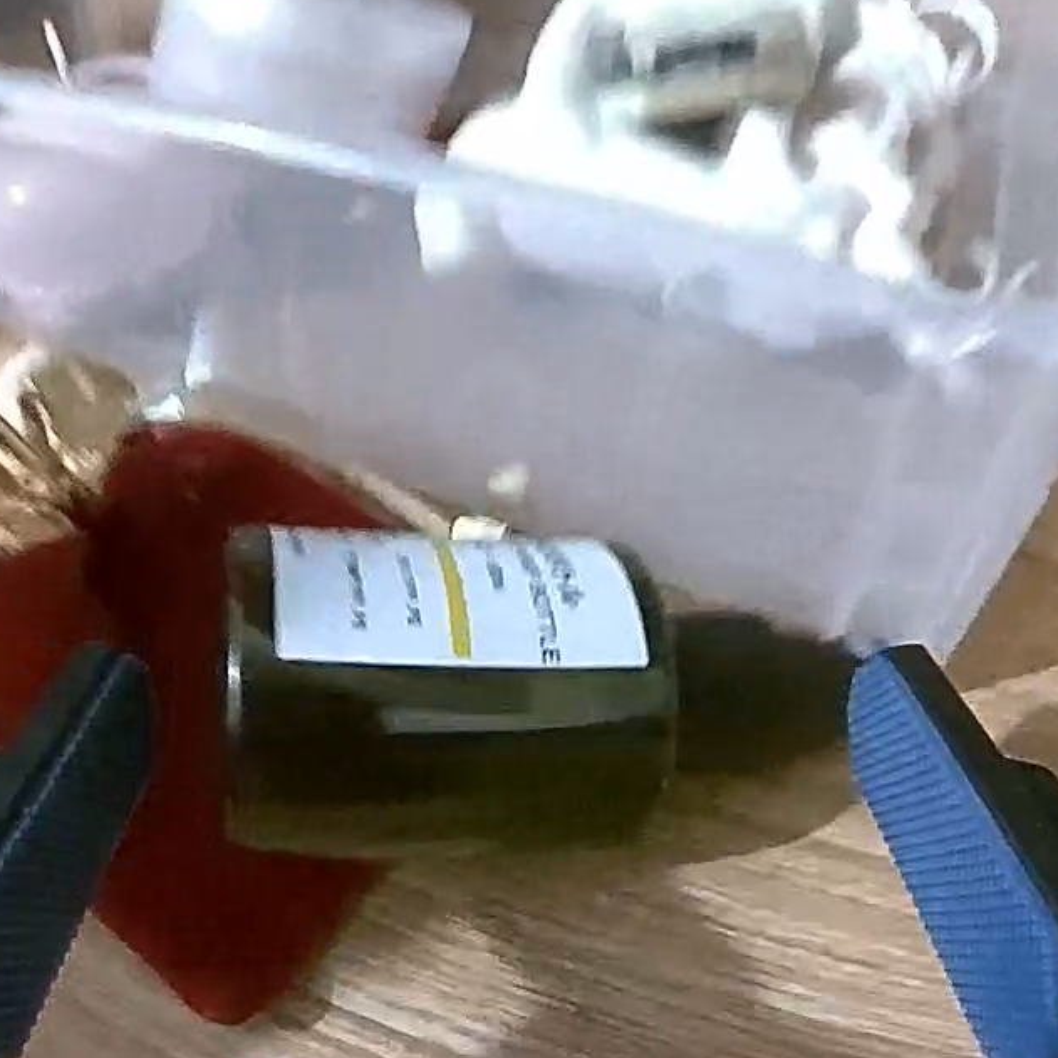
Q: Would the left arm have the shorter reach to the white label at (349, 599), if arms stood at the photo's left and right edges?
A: yes
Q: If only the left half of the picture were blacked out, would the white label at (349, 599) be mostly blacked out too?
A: yes
